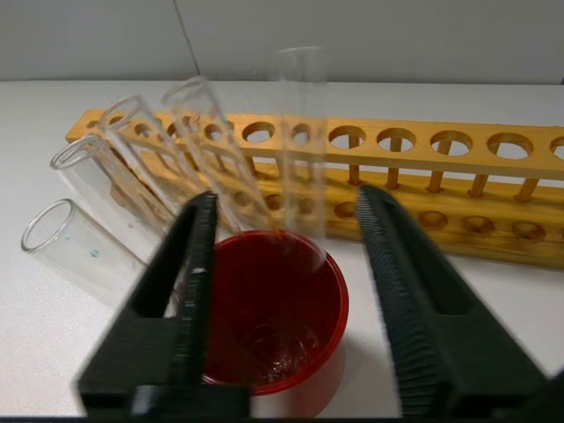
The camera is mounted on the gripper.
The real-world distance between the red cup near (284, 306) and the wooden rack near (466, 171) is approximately 12.7 centimeters.
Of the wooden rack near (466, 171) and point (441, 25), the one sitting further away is point (441, 25).
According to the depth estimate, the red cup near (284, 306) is 22.2 centimeters from the camera.
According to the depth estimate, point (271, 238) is 19.4 centimeters from the camera.
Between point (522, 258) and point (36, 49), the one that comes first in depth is point (522, 258).
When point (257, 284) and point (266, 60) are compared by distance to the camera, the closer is point (257, 284).
